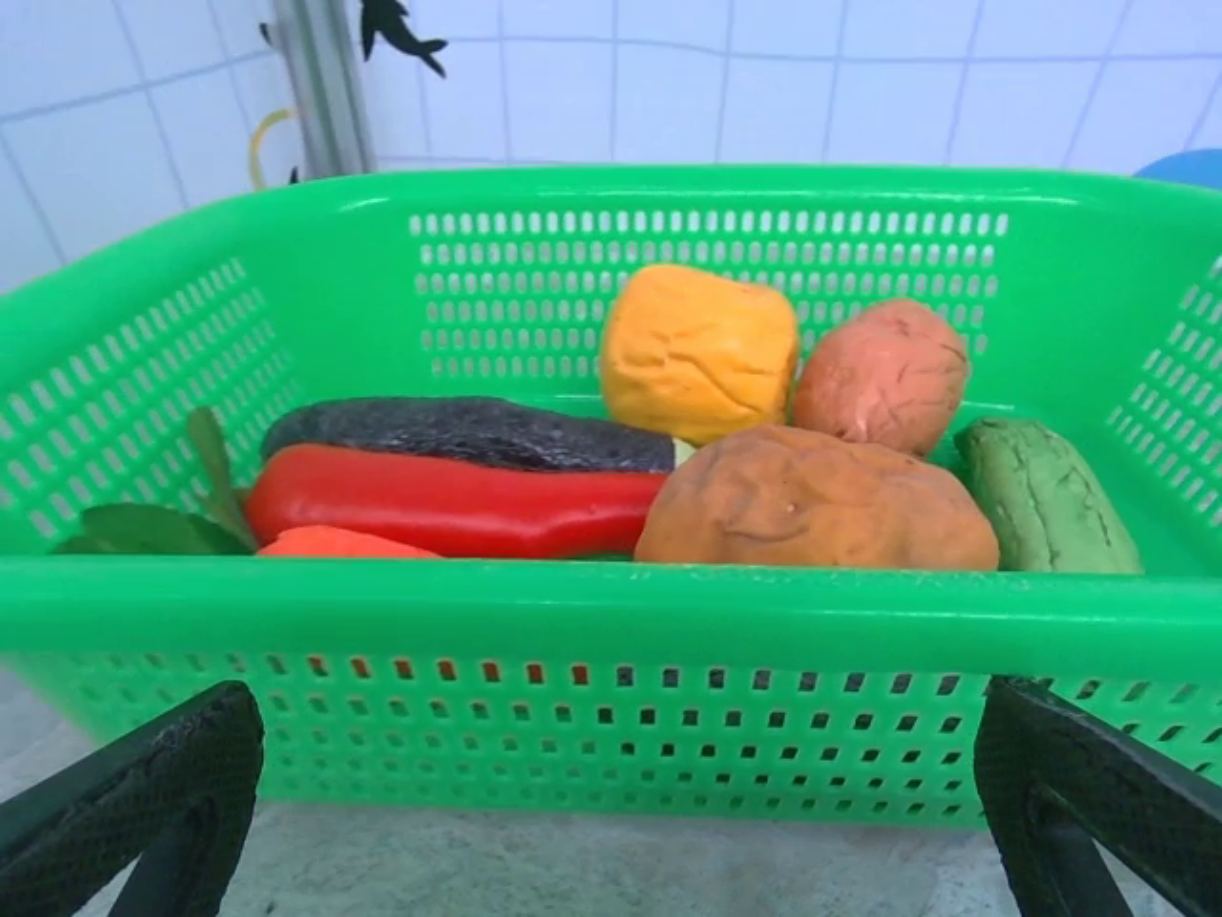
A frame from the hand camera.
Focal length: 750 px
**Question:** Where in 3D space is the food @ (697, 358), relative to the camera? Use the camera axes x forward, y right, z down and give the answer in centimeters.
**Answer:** (25.7, 3.0, -3.6)

